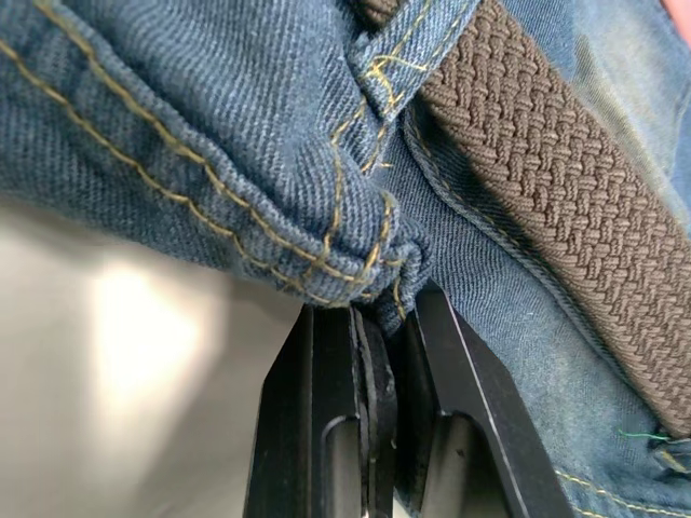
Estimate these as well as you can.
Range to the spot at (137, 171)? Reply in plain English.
About 5.7 cm from the camera.
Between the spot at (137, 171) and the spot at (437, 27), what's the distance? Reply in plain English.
Somewhere around 5.9 cm.
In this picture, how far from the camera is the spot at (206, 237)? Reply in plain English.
I'd say 6.1 cm.
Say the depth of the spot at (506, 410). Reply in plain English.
6.0 cm.
